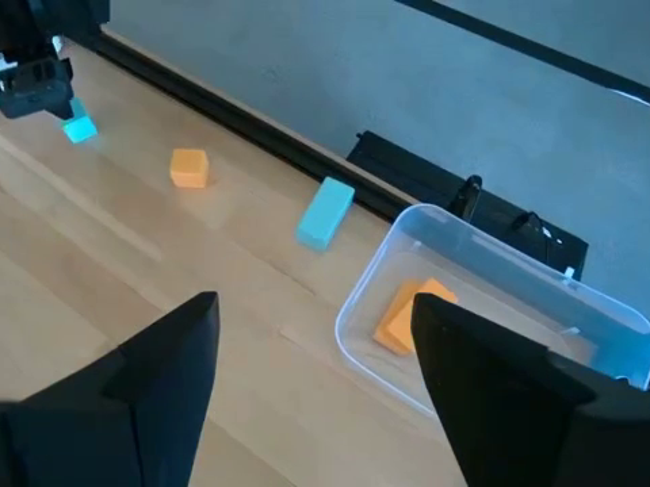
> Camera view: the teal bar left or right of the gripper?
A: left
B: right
B
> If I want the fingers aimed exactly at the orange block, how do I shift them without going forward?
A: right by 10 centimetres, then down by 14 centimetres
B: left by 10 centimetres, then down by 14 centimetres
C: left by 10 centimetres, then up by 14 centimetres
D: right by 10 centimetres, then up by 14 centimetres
A
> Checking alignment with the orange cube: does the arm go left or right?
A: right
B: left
B
